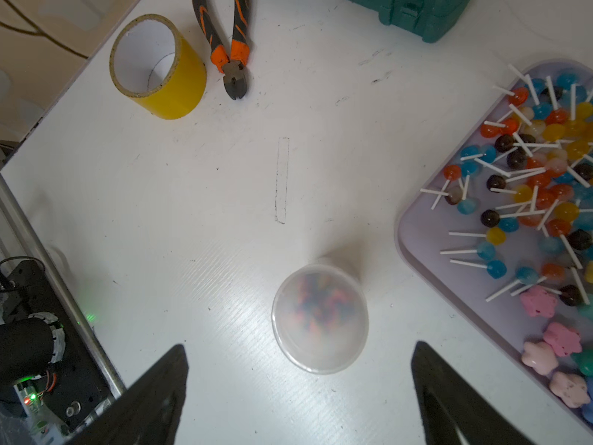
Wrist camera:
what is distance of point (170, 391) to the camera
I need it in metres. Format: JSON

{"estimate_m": 0.085}

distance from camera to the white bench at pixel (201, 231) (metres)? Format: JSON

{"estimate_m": 0.286}

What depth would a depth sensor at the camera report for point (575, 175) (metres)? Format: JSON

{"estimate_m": 0.203}

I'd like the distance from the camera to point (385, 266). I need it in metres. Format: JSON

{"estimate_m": 0.246}

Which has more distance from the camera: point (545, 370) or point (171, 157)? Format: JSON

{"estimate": "point (171, 157)"}

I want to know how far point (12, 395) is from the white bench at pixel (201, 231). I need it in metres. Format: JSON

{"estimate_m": 0.297}

